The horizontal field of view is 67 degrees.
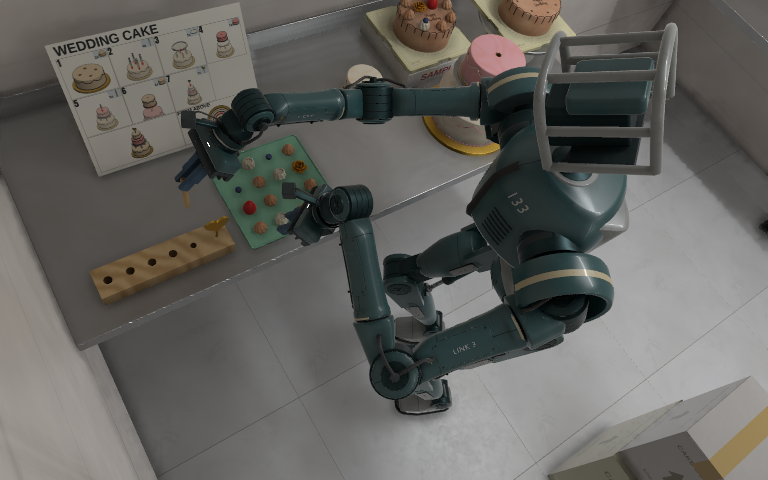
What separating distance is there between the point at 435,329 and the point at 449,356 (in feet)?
3.478

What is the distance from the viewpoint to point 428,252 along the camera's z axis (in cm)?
164.4

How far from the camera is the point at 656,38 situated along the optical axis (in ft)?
2.787

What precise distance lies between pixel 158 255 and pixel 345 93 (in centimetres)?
52.8

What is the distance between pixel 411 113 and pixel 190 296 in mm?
616

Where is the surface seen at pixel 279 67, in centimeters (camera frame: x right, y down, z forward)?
(-29.2, -48.1, 163.1)

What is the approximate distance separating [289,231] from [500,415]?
1.327 m

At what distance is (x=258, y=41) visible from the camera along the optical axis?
1.626m

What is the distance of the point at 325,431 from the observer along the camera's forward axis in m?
1.924

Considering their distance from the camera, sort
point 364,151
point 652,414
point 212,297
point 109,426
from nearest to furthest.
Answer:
1. point 109,426
2. point 364,151
3. point 652,414
4. point 212,297

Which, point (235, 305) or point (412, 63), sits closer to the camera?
point (412, 63)

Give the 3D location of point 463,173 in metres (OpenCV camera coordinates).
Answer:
(0.216, -0.181, 1.587)

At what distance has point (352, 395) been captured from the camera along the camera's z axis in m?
1.999

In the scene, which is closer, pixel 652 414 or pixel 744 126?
pixel 652 414

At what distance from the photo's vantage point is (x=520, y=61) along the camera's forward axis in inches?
58.41

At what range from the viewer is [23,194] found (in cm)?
129.3

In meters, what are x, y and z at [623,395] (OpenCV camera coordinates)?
(0.908, 0.590, 2.217)

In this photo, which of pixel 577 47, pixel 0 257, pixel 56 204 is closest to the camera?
pixel 0 257

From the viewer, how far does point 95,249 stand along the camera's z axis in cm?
126.8

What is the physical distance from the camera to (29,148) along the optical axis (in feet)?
4.430

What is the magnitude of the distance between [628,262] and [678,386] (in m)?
0.542

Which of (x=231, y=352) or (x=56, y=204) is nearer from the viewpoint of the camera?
(x=56, y=204)

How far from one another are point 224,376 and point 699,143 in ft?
8.451
